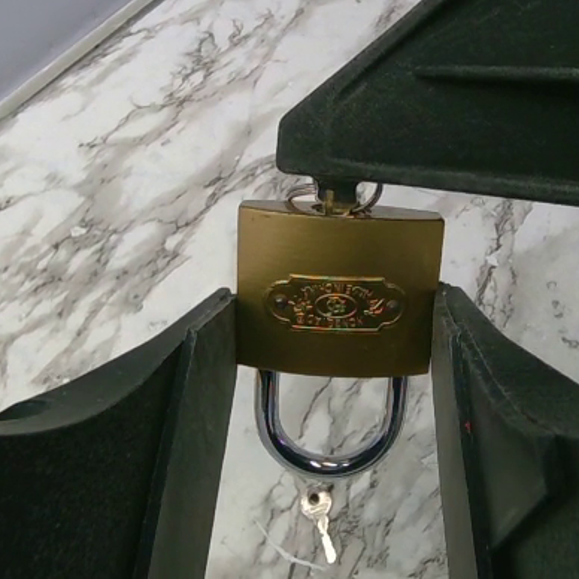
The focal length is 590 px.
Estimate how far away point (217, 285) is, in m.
0.368
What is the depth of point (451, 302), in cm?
13.0
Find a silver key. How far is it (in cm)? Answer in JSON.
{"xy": [317, 500], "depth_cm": 29.2}
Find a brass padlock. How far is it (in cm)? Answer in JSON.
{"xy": [336, 291], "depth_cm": 13.4}
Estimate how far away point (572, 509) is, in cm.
5.4
